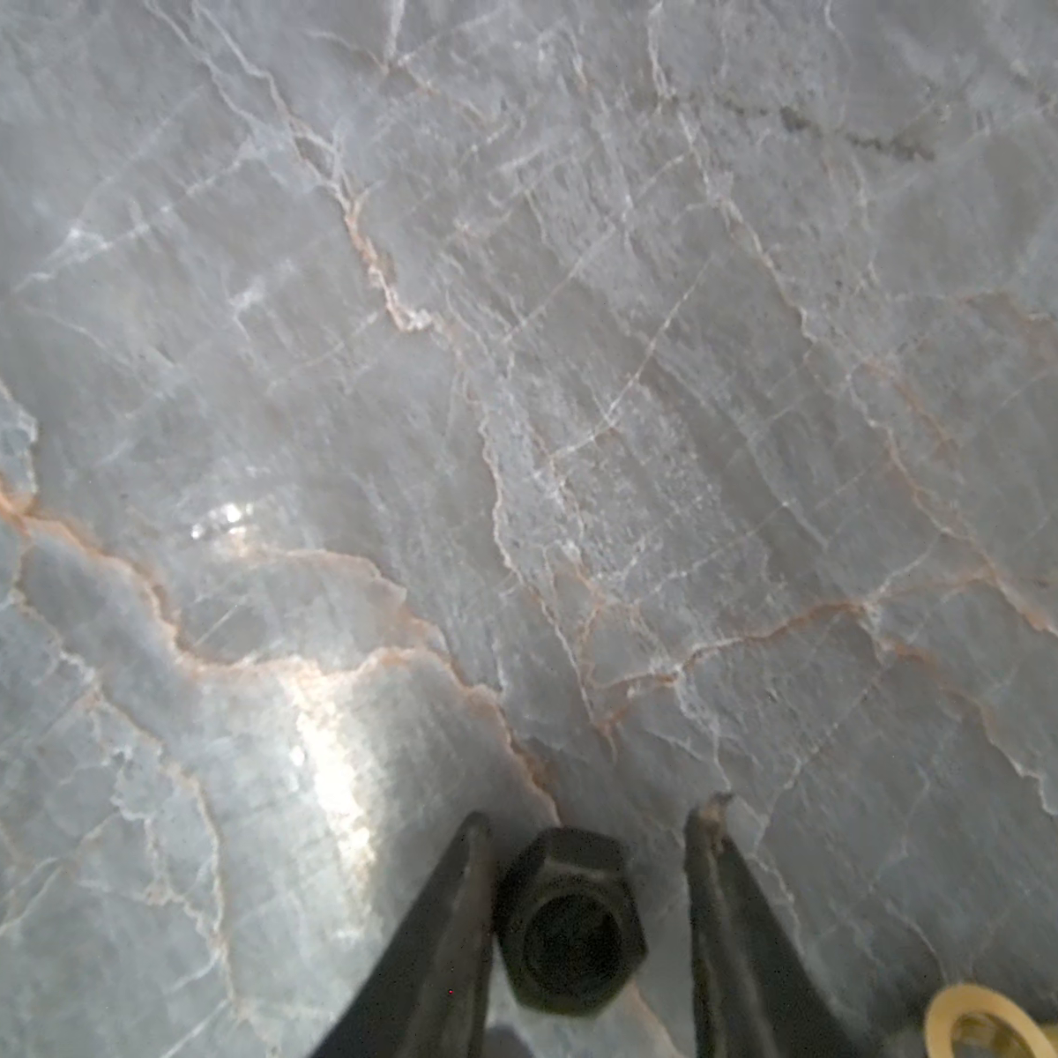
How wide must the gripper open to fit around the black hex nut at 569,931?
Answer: Just about 2.1 cm.
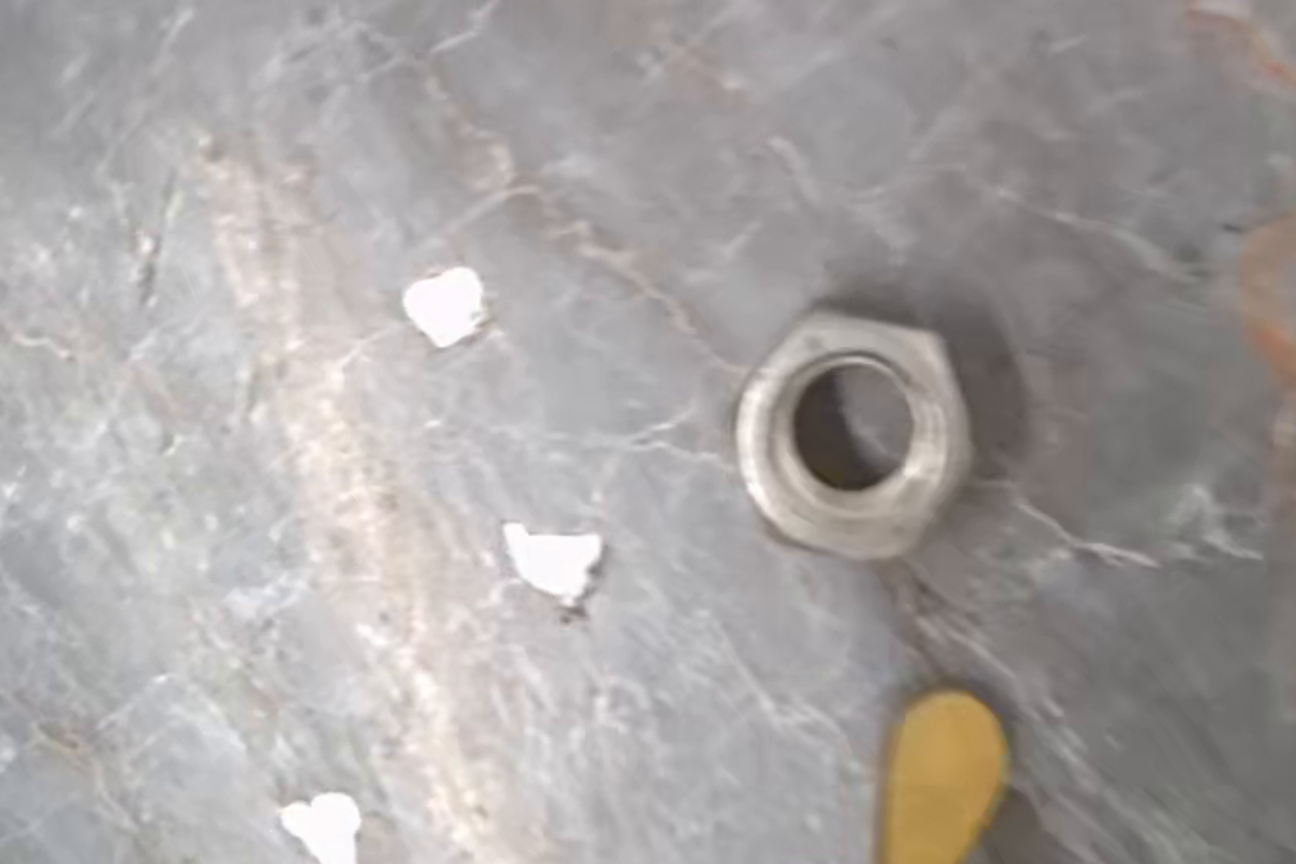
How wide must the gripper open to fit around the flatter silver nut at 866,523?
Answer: Just about 2.4 cm.
